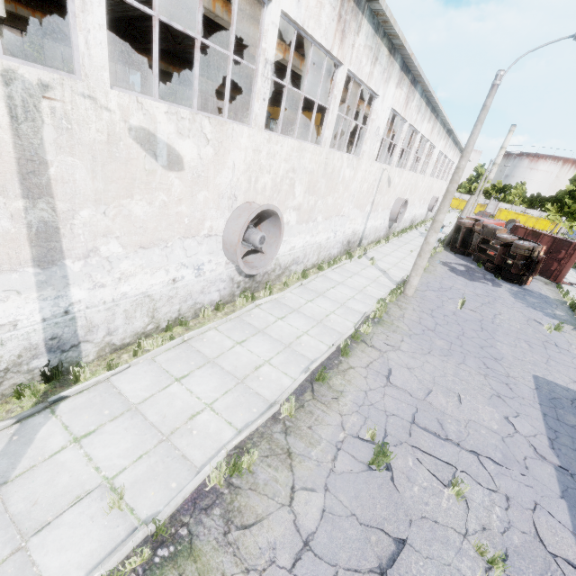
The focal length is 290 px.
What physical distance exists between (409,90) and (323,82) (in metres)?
5.36

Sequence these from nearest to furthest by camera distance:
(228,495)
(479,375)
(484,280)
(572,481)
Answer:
(228,495)
(572,481)
(479,375)
(484,280)

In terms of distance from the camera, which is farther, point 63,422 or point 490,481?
point 490,481

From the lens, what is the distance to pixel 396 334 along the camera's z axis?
33.4 ft

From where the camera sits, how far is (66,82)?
4.29 meters

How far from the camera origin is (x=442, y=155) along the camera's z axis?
105ft

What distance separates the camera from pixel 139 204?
19.4 feet

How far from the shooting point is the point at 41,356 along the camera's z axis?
5.54 m

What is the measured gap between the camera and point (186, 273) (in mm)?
7727

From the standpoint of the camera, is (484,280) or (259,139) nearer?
(259,139)

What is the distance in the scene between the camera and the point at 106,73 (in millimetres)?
4641

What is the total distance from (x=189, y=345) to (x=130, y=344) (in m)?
1.38

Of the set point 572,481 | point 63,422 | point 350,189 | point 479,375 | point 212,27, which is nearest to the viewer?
point 63,422

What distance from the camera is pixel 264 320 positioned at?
30.7ft

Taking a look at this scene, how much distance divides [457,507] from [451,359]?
5169 mm

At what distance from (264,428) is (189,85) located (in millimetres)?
28314

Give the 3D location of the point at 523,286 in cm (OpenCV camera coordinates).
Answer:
(1583, -9, 1938)

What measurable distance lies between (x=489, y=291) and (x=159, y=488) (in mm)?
18888

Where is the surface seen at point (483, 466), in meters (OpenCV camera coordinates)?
(4.08, 3.73, 6.01)

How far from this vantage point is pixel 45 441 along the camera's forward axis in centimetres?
479

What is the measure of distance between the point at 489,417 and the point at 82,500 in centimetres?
869

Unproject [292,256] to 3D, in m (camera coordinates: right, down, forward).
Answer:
(0.21, -1.33, 12.30)

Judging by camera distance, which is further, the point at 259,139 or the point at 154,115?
the point at 259,139
